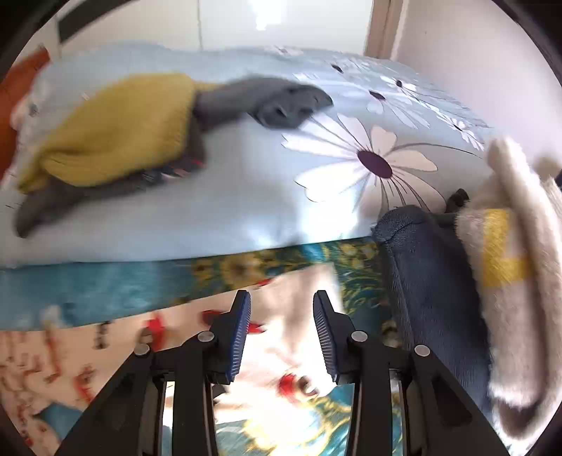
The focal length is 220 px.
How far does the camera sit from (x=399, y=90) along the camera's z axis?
49.7cm

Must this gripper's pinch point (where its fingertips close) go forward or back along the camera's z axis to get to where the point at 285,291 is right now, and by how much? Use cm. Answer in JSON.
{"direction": "forward", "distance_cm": 7.4}

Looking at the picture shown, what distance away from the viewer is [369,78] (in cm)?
52.5

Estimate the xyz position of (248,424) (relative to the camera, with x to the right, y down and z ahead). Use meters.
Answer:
(-0.029, 0.168, 0.142)

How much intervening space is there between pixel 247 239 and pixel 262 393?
0.156m

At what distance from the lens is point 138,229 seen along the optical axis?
8.13 inches

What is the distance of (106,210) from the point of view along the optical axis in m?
0.208

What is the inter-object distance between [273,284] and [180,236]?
0.364ft

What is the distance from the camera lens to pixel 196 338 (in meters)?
0.074

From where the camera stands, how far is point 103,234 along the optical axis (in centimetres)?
20.2

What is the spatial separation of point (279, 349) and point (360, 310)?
8.9cm

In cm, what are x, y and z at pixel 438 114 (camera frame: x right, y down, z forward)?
(42.8, -34.5, 38.7)

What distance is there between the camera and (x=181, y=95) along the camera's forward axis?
22.8 centimetres

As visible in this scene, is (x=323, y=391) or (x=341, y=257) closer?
(x=323, y=391)

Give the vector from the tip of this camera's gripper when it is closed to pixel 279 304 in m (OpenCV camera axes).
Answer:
(-0.002, 0.023, 0.068)

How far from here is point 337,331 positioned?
3.31 inches

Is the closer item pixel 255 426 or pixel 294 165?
pixel 255 426

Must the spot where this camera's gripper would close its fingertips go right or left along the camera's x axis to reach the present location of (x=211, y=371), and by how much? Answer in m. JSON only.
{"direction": "left", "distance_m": 0.026}

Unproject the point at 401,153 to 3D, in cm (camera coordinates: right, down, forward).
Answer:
(16.7, -12.2, 24.7)

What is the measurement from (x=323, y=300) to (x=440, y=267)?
0.104m

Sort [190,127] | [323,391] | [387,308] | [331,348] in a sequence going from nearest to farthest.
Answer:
[331,348], [323,391], [387,308], [190,127]

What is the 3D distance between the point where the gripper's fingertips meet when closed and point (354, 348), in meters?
0.064

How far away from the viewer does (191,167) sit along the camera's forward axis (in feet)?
0.728

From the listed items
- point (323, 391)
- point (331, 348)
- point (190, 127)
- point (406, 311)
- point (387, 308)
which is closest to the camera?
point (331, 348)

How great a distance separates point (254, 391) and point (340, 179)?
0.230 metres

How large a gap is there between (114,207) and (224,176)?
15.0 centimetres

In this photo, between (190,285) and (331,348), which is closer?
(331,348)
